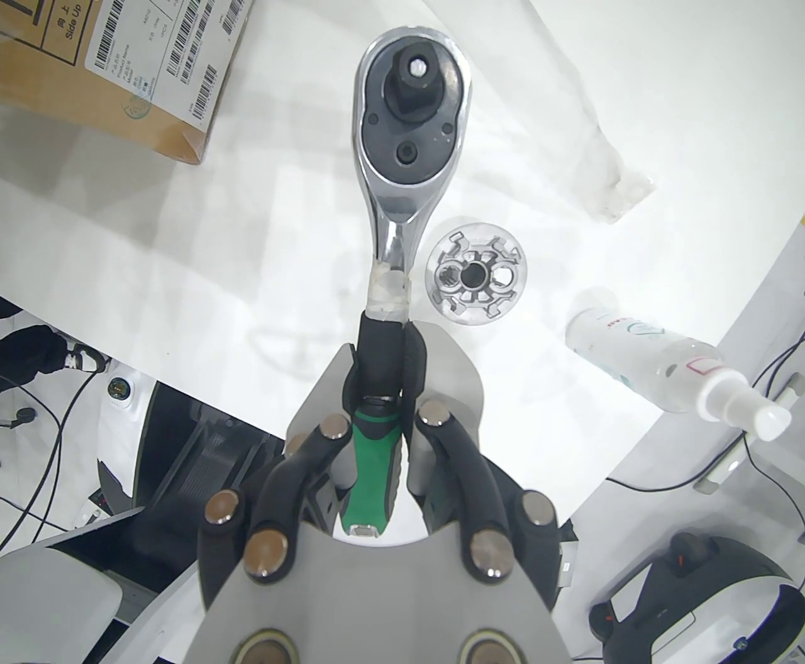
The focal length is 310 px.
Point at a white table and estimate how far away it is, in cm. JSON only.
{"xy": [187, 250], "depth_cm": 24.4}
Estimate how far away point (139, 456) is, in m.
0.643
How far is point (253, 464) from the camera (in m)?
0.680
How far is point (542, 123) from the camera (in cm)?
19.7
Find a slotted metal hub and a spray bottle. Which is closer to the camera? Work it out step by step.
Slotted metal hub: pixel (477, 280), depth ≈ 17.9 cm
Spray bottle: pixel (653, 366), depth ≈ 15.3 cm
Depths: 15.3 < 17.9
Closer to the camera: spray bottle
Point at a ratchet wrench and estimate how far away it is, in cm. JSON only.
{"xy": [410, 134], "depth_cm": 8.9}
